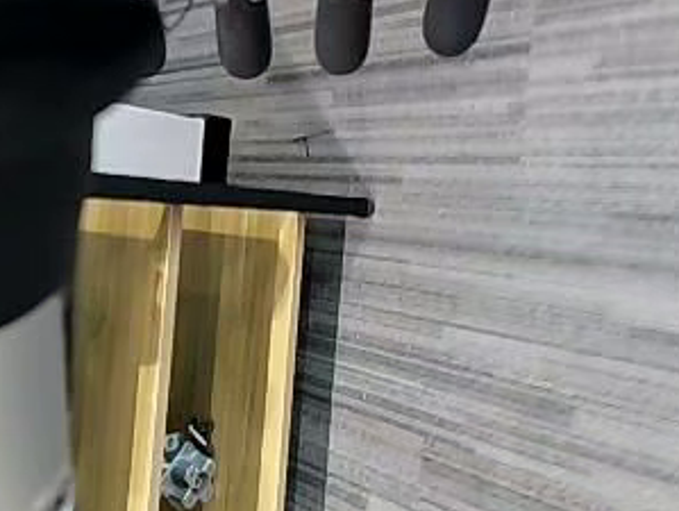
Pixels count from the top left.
> The surface at 364,37 and the surface at 48,444: which is further from the camera?
The surface at 364,37.
> Give me the range from the camera to the surface at 355,285.
About 88.3 centimetres.
> Measured from the camera, is the surface at 366,123 farther than the surface at 632,341? Return a boolean.
True
> The surface at 291,105 — depth?
About 95.4 centimetres.
